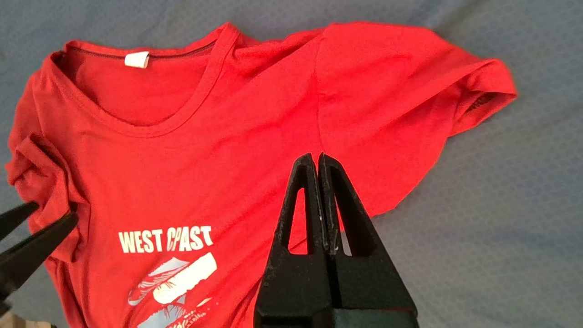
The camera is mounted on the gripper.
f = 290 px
Shove the sleeve at pixel (410,91) toward the small white neck label at pixel (136,59): does it go right or left in this picture?
Options: right | left
Answer: left
If the small white neck label at pixel (136,59) tows the sleeve at pixel (410,91) behind it, which way is the pair heading in the image, left or right?
Options: right | left
Answer: left
